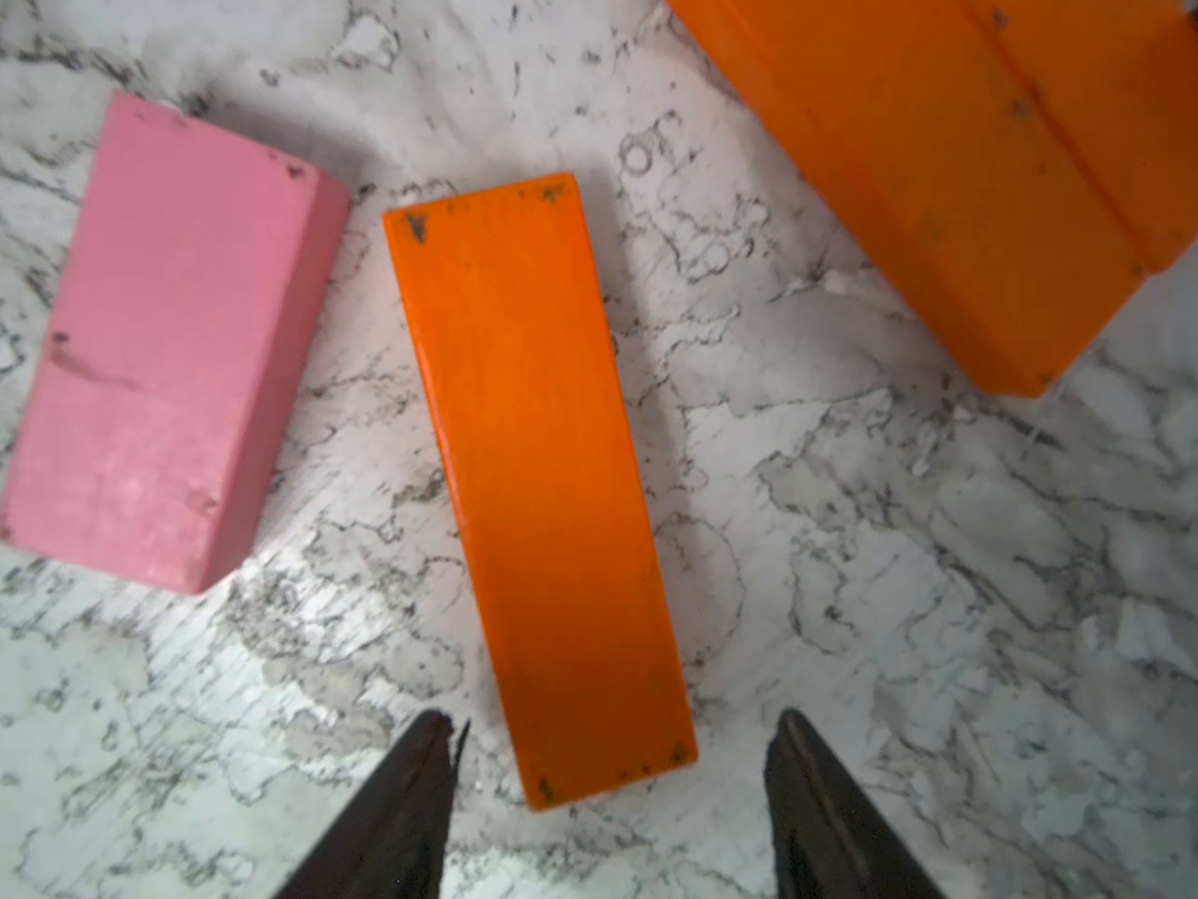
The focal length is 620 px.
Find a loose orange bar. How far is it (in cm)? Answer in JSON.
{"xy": [536, 478], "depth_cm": 9.5}
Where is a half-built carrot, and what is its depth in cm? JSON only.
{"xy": [967, 123], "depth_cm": 9.7}
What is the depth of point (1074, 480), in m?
0.120
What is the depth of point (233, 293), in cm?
8.7
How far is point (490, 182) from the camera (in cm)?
10.4
